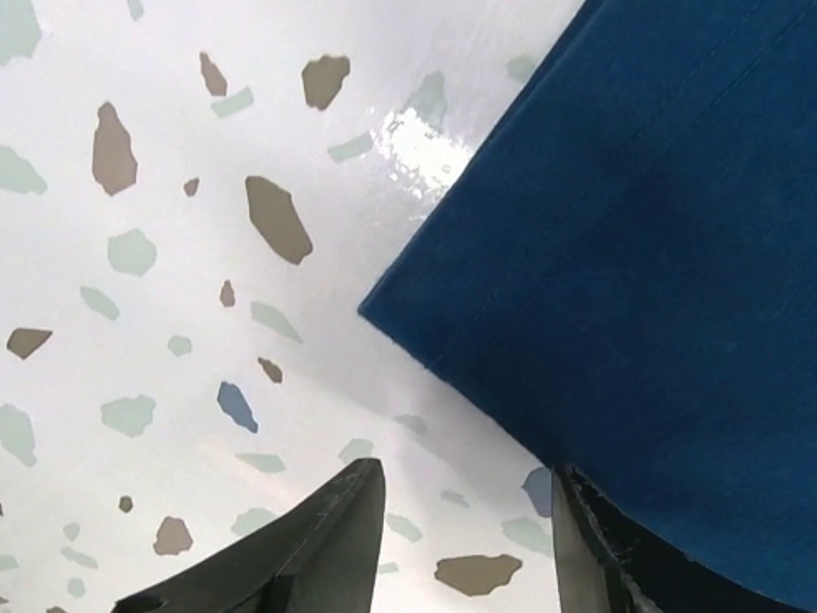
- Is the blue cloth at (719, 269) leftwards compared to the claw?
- No
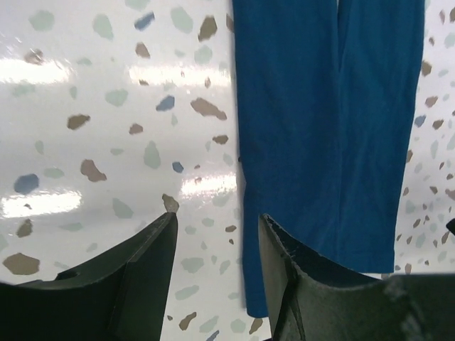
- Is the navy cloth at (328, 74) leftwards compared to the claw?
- No
